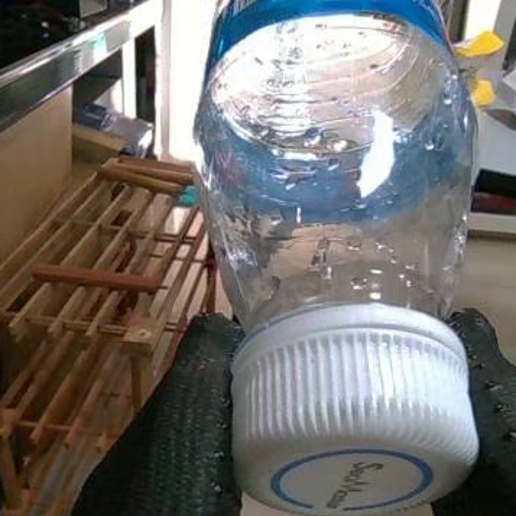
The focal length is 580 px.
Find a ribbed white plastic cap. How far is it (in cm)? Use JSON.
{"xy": [351, 416], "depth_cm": 6.2}
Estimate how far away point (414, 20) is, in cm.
10.2
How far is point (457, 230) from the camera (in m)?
0.100
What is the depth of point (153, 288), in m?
0.723
